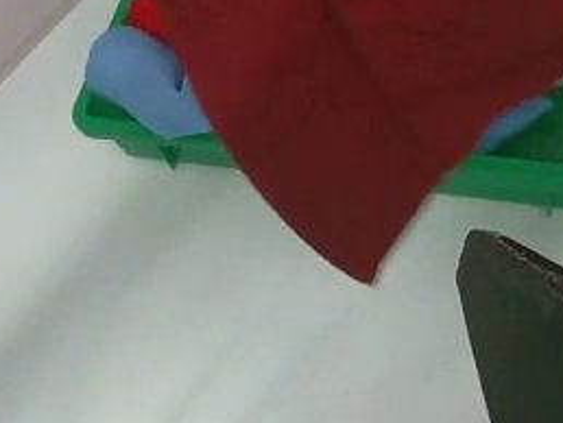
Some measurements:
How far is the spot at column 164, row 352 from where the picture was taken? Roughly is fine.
Approximately 54 centimeters
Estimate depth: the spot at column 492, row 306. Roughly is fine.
Approximately 14 centimeters
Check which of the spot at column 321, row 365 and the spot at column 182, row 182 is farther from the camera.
The spot at column 182, row 182
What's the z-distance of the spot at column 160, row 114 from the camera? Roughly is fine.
Approximately 51 centimeters
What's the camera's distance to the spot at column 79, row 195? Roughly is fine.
Approximately 61 centimeters
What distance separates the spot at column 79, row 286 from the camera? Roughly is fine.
Approximately 58 centimeters
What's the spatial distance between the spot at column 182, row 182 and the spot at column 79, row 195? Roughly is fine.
Approximately 8 centimeters
